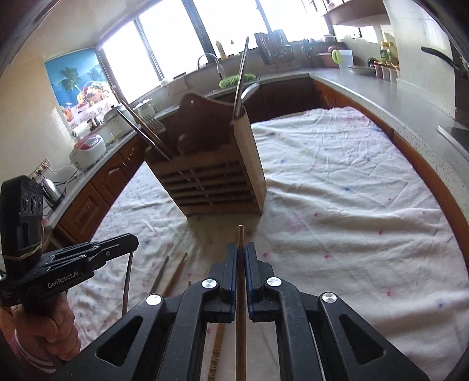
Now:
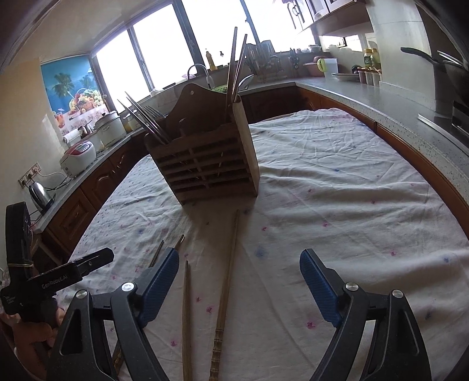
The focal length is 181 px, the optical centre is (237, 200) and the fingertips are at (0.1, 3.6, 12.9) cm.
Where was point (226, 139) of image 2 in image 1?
[227, 162]
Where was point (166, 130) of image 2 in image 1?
[167, 143]
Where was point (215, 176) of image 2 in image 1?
[219, 195]
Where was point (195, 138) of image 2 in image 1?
[195, 158]
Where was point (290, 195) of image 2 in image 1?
[296, 217]
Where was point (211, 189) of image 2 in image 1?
[215, 206]
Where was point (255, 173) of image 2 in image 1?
[260, 190]
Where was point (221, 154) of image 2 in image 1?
[223, 176]
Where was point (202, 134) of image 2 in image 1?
[202, 153]
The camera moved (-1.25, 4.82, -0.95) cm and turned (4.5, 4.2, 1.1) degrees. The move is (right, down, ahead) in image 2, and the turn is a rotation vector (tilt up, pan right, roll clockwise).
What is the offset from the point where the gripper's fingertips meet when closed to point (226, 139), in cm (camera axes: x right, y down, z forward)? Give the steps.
Match in image 1: (227, 162)
Lens distortion: small
Without the rotation = (227, 162) rotated by (-4.5, -4.2, -1.1) degrees = (213, 177)
Parallax in y = 177 - 139 = 38 px
Pixels from centre = 177 - 200 = -23 px
Depth = (focal length * move down - pixels from centre * move ahead) / parallax = (181 * 4.82 - (-23) * (-0.95)) / 38 = (872.42 - 21.85) / 38 = 850.57 / 38 = 22.4 cm
Right of the camera ~ -1.5 cm
Down from the camera ~ -7.9 cm
From the fingertips = (right, down, depth) - fingertips = (-1.5, -7.9, 22.4) - (0.1, 3.6, 12.9) = (-1.6, -11.5, 9.5) cm
Is that point where the fingertips would close? no
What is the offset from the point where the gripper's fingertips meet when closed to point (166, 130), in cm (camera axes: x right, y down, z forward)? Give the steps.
Match in image 1: (167, 143)
Lens distortion: too large to triangulate
Depth by eye ~ 26.7 cm
Right of the camera ~ -11.9 cm
Down from the camera ~ -11.7 cm
From the fingertips = (right, down, depth) - fingertips = (-11.9, -11.7, 26.7) - (0.1, 3.6, 12.9) = (-12.0, -15.3, 13.8) cm
Is that point where the fingertips would close? no
